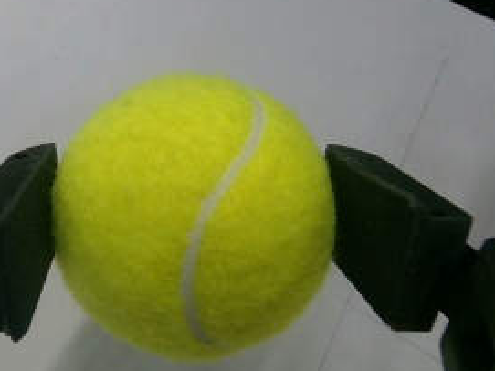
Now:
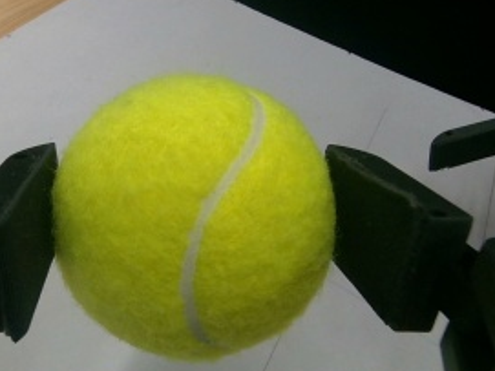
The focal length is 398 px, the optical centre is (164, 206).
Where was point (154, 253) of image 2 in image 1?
moved
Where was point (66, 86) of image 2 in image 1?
[11, 27]
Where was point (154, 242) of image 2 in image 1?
moved
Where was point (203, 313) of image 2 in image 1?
moved
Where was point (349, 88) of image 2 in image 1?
[399, 29]
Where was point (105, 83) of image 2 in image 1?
[66, 21]
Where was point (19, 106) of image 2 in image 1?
out of view
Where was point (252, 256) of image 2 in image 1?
moved
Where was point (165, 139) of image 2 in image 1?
moved
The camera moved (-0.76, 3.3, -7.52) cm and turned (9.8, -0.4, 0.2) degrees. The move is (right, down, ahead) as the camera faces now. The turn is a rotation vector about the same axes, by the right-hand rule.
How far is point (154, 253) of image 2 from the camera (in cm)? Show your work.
Same point in image 1: it moved, so can't triangulate
Estimated depth ≈ 8.1 cm
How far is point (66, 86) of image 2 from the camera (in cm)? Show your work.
Same point in image 1: (11, 27)
Lens distortion: small
With the camera's turn undone = (11, 27) rotated by (-9.8, 0.4, -0.2) degrees = (22, 105)
Shift in x = 22 - 66 = -44 px
Pixels from centre = 22 - 164 = -142 px
Depth = (focal length * move right - pixels from centre * move ahead) / shift = (398 * (-0.76) - (-142) * (-7.52)) / (-44) = (-302.48 - 1067.84) / (-44) = -1370.32 / (-44) = 31.1 cm
